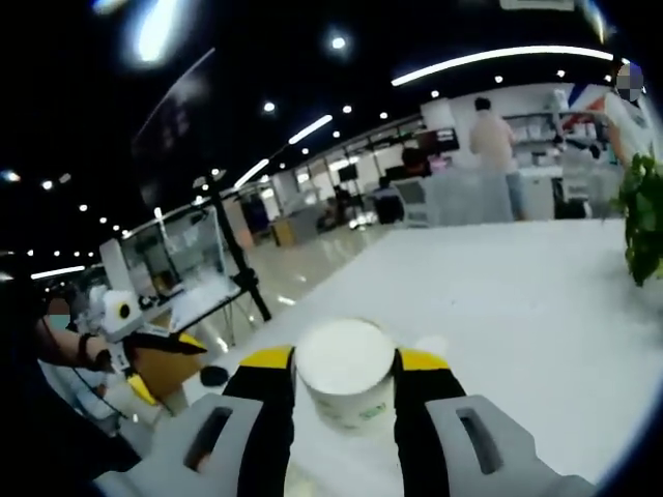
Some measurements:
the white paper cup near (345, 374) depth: 9 centimetres
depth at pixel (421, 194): 191 centimetres
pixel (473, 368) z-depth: 28 centimetres
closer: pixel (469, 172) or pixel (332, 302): Pixel (332, 302)
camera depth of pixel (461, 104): 349 centimetres
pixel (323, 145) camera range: 512 centimetres
